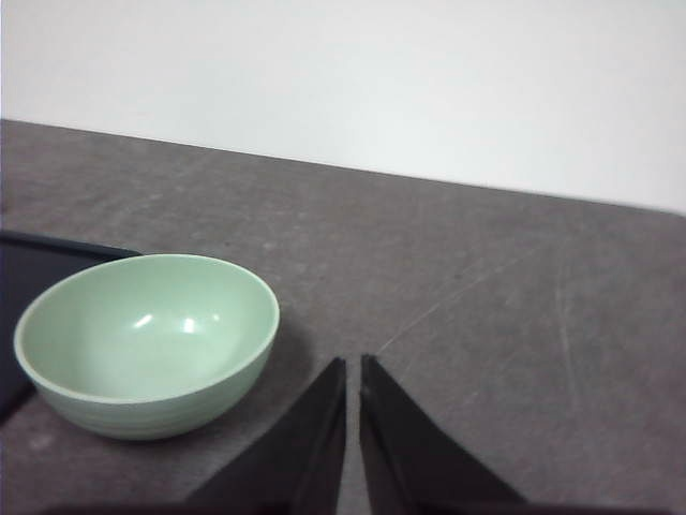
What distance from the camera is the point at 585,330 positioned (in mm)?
409

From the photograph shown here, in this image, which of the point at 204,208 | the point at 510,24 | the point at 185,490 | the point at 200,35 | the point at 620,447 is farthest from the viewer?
the point at 200,35

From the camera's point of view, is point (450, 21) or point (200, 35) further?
point (200, 35)

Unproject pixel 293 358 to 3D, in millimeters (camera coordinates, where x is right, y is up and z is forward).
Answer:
(-42, -72, 341)

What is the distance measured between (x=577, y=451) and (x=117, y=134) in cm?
72.6

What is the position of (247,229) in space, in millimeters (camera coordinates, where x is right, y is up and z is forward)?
(-110, 28, 507)

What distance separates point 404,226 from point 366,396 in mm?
462

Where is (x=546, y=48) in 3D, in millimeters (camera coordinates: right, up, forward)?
(247, 264, 621)

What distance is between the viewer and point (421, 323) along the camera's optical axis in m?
0.393

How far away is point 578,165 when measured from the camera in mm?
688

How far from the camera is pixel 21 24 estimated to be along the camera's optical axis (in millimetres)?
672

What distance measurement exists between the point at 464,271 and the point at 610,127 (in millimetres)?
353

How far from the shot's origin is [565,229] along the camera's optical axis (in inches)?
23.83

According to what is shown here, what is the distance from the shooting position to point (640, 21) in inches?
23.41

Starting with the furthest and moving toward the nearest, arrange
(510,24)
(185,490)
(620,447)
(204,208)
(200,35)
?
(200,35)
(510,24)
(204,208)
(620,447)
(185,490)

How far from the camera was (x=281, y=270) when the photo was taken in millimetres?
442

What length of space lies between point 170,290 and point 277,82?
0.429 m

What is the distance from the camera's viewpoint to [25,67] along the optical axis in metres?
0.701

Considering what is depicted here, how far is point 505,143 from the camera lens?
2.242 feet

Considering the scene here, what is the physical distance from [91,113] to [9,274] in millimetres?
426

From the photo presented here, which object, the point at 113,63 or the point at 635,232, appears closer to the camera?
the point at 635,232

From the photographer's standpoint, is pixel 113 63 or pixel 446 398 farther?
pixel 113 63

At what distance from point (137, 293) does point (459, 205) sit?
0.430 m
